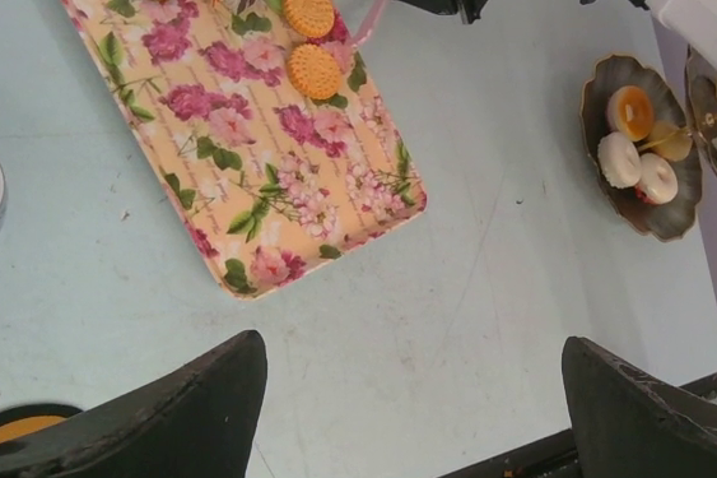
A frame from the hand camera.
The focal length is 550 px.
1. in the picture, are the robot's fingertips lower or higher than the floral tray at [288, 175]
Lower.
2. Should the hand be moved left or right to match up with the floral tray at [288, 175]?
Left.
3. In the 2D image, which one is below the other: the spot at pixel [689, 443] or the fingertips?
The spot at pixel [689, 443].
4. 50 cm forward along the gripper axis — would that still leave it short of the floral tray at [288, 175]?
No.
